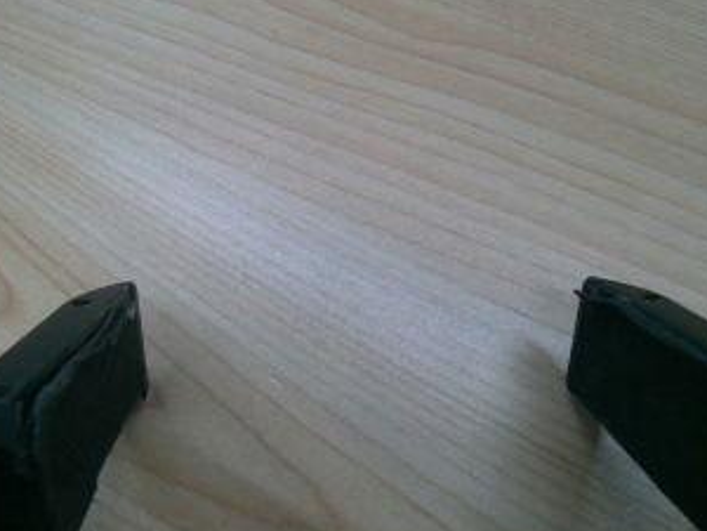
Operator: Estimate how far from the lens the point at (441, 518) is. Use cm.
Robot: 9.3 cm
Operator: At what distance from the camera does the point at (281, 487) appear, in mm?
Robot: 93 mm
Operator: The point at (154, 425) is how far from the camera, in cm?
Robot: 9.5 cm
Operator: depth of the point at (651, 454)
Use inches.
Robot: 2.9 in
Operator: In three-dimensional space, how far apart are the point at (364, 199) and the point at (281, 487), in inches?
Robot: 2.6 in
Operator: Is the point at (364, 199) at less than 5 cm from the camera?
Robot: no
